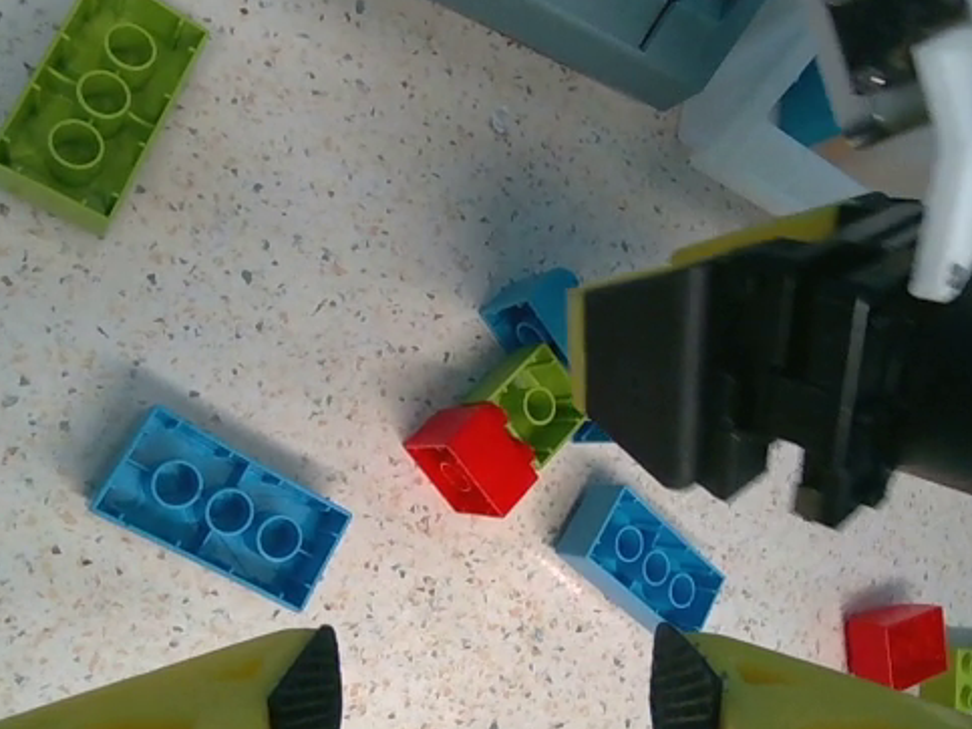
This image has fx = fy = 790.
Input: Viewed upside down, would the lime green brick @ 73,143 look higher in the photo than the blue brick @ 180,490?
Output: no
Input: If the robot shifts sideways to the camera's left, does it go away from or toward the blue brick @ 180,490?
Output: toward
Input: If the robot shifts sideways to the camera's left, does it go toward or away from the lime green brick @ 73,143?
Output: toward
